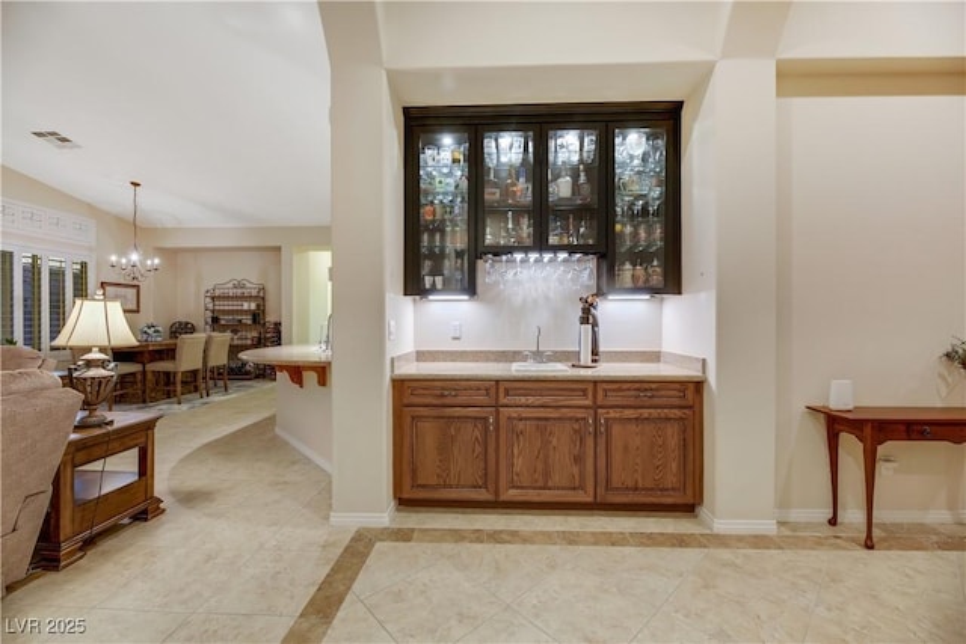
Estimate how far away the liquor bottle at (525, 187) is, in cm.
317.0
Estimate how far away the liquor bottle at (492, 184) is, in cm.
318.0
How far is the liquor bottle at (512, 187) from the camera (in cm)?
318.5
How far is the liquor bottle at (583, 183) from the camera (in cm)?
315.2
